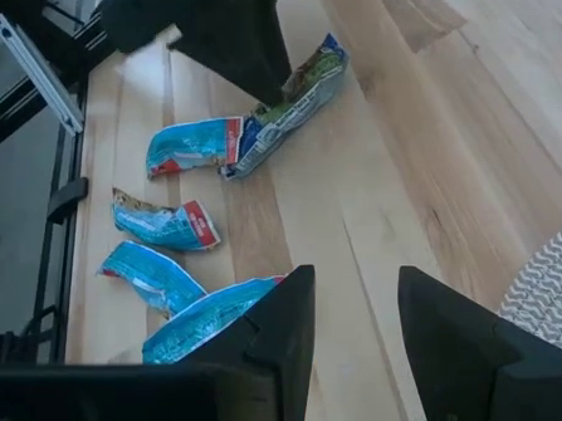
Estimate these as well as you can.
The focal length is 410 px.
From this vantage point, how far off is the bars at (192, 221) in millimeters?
301 millimetres.
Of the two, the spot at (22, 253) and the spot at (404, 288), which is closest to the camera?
The spot at (404, 288).
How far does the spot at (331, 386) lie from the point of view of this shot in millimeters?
220 millimetres.
